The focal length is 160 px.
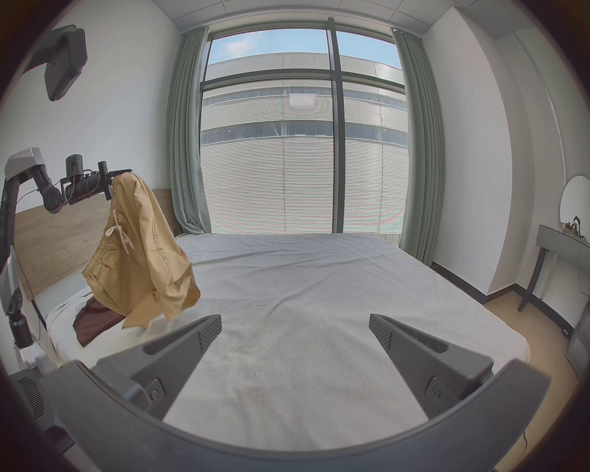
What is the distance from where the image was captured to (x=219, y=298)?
55.1 centimetres

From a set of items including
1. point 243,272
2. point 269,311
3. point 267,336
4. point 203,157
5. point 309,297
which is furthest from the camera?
point 203,157

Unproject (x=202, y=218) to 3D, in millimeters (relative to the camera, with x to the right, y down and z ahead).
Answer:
(-920, -184, 1440)

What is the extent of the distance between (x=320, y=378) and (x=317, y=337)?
12.1cm

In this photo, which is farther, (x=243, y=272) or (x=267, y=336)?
(x=243, y=272)

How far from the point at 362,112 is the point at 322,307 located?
172.2 centimetres

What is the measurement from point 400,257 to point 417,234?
78.2 cm

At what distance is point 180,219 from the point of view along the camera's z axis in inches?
52.33

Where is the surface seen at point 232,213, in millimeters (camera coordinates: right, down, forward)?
(-629, -233, 1530)

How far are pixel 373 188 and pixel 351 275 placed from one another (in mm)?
1084

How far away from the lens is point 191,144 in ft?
3.91

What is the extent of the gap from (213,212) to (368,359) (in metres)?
1.67

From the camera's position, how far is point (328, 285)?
0.64 meters

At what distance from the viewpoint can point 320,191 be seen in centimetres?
152.0

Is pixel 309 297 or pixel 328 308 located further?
pixel 309 297

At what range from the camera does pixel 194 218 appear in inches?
55.31

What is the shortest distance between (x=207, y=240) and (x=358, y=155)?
1.57 meters

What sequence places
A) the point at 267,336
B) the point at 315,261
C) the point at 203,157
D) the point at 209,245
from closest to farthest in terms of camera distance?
the point at 267,336 < the point at 315,261 < the point at 209,245 < the point at 203,157

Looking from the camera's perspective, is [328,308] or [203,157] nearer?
[328,308]

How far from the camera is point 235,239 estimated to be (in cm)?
130.1

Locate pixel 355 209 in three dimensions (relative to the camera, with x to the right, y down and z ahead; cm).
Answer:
(58.1, -26.5, 147.1)

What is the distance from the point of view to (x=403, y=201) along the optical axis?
143.1 centimetres

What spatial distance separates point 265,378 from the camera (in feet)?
0.91
